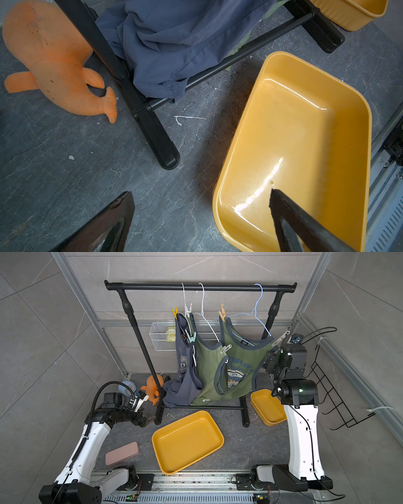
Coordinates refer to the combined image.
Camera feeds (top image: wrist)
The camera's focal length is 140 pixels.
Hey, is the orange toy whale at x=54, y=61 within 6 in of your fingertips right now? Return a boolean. false
